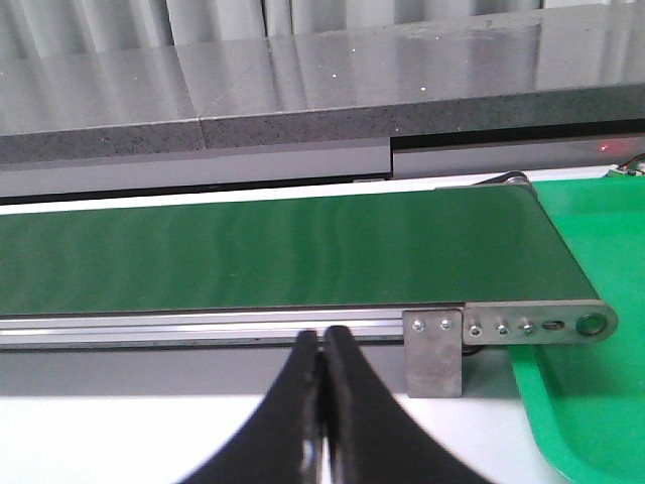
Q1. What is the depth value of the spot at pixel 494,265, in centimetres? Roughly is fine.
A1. Approximately 31 cm.

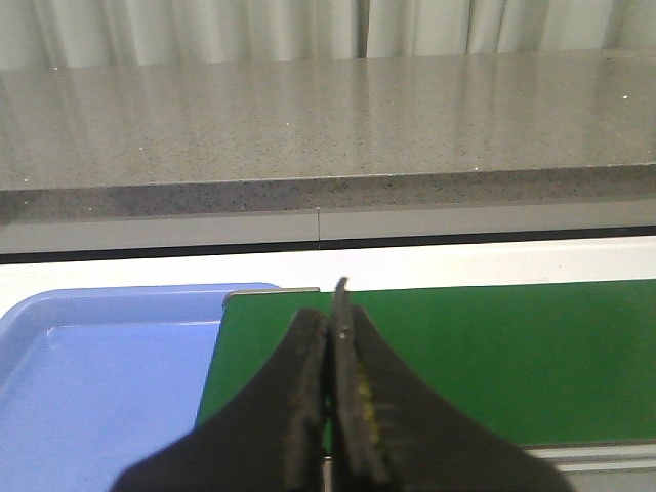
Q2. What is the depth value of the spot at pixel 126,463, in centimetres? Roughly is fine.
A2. Approximately 37 cm.

